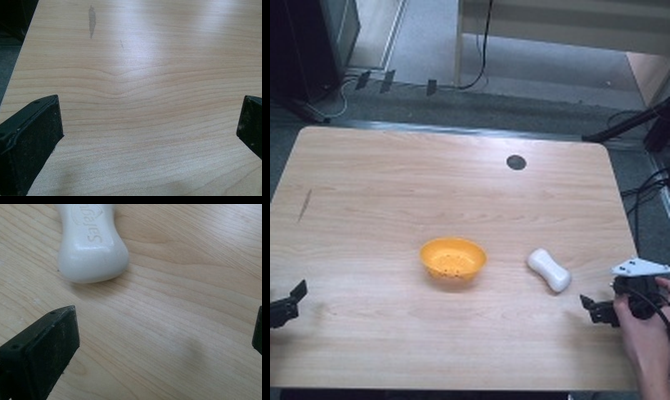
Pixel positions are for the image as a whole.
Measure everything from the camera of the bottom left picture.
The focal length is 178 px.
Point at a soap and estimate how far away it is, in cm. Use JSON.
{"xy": [90, 242], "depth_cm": 12.2}
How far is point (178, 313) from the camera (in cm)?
14.1
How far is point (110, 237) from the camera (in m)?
0.126
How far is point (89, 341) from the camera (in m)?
0.130
